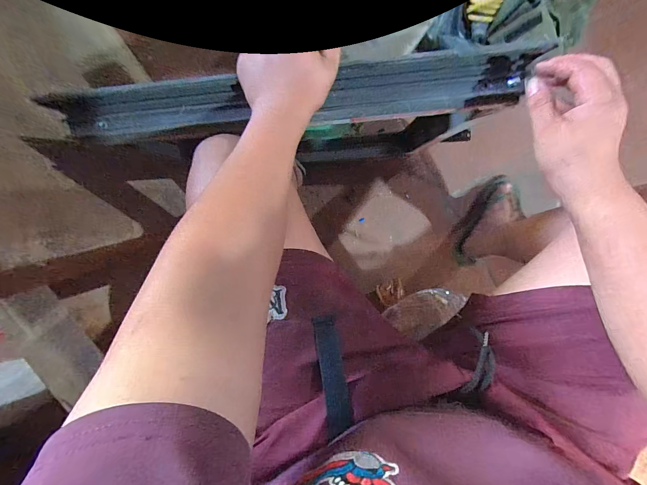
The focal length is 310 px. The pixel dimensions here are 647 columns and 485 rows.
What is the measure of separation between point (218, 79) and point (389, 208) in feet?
2.06

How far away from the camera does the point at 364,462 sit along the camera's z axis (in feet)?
0.61

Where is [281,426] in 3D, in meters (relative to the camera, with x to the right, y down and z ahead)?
(-0.043, 0.186, 0.318)

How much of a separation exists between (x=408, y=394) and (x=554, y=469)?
0.438 feet

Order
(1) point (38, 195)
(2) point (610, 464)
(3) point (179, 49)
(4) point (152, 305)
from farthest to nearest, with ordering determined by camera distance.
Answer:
(3) point (179, 49) > (1) point (38, 195) > (2) point (610, 464) > (4) point (152, 305)

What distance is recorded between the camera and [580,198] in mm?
300

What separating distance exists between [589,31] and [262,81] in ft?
3.37

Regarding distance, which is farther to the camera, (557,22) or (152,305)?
(557,22)

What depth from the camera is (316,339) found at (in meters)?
0.34

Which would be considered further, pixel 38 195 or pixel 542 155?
pixel 38 195

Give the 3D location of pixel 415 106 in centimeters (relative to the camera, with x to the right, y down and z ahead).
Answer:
(11.2, -16.5, 38.3)

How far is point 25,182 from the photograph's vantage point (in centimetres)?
37.1

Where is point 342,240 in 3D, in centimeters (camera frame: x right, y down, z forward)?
(5.5, -0.6, 90.8)

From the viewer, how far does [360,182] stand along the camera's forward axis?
881 mm

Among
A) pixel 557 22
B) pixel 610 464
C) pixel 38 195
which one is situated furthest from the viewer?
pixel 557 22

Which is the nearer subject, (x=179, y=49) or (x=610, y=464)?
(x=610, y=464)

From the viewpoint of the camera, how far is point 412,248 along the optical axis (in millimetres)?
919

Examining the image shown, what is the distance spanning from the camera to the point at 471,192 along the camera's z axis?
2.885 feet

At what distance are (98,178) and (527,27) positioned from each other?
0.90 meters

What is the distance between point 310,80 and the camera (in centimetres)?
32.6

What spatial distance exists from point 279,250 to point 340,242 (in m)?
0.63

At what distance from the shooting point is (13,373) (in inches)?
23.40

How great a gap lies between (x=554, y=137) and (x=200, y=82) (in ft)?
1.24
